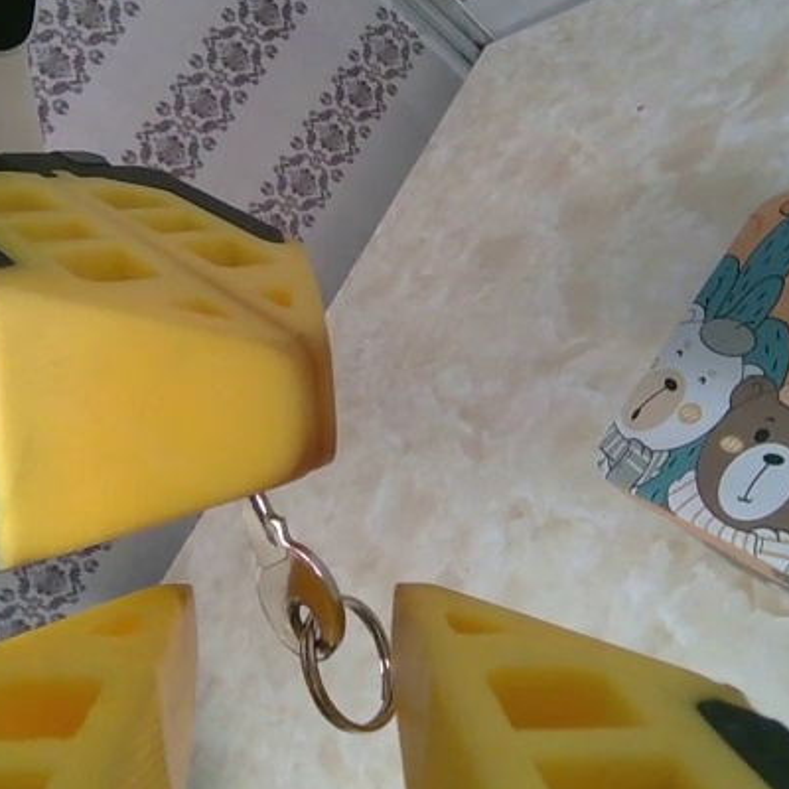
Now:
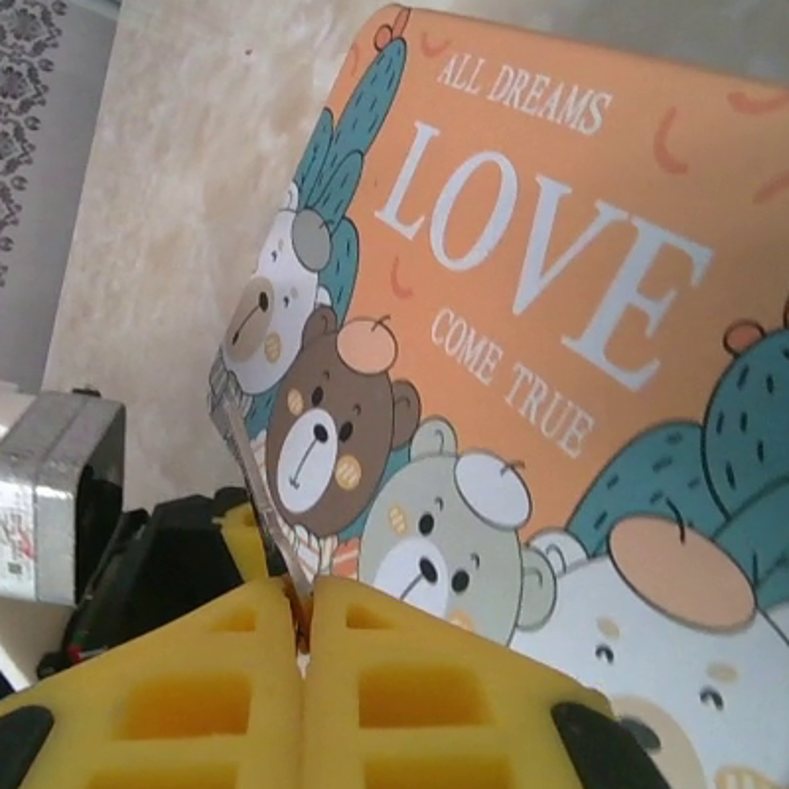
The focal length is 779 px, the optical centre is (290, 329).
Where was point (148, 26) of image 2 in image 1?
[511, 78]
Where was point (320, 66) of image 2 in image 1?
[729, 126]
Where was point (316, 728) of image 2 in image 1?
on the gripper
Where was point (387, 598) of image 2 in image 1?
on the gripper
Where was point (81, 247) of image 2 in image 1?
[386, 239]
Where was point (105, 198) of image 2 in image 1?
[426, 204]
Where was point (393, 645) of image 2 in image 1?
on the gripper
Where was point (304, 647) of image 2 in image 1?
on the gripper
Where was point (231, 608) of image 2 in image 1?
on the gripper
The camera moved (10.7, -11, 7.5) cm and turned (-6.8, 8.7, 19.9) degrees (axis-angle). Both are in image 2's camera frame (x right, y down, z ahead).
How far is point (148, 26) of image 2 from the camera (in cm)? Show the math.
Match in image 1: (511, 78)
Lens distortion: small
Corrected for the turn = (511, 78) rotated by (6.8, -8.7, -19.9) degrees = (281, -63)
Shift in x = 281 - 148 = 133 px
Pixels from centre = 281 - 290 = -9 px
Depth = (focal length · move right - pixels from centre · move ahead) / shift = (779 · 10.7 - (-9) · 7.5) / 133 = (8335.3 - (-67.5)) / 133 = 8402.8 / 133 = 63.2 cm
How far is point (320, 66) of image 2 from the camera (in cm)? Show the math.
Match in image 1: (729, 126)
Lens distortion: small
Corrected for the turn = (729, 126) rotated by (6.8, -8.7, -19.9) degrees = (497, -76)
Shift in x = 497 - 320 = 177 px
Pixels from centre = 497 - 290 = 207 px
Depth = (focal length · move right - pixels from centre · move ahead) / shift = (779 · 10.7 - 207 · 7.5) / 177 = (8335.3 - 1552.5) / 177 = 6782.8 / 177 = 38.3 cm
